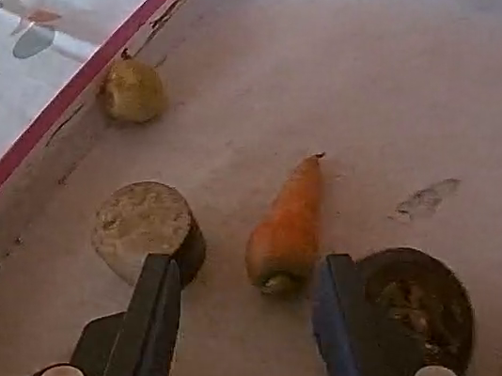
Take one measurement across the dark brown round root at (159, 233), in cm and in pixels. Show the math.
Physical size ≈ 3.5 cm
Edges: (92, 231), (202, 235)
Size in the image = sqrt((202 - 92)^2 + (235 - 231)^2) = 110 px
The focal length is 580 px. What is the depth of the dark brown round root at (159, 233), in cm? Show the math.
Distance = focal length * physical size / size in the image = 580 * 3.5 / 110 = 18.5 cm
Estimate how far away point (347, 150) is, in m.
0.204
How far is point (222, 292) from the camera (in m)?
0.176
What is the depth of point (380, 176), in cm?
19.2
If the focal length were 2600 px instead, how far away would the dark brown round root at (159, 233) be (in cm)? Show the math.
Distance = focal length * physical size / size in the image = 2600 * 3.5 / 110 = 82.7 cm
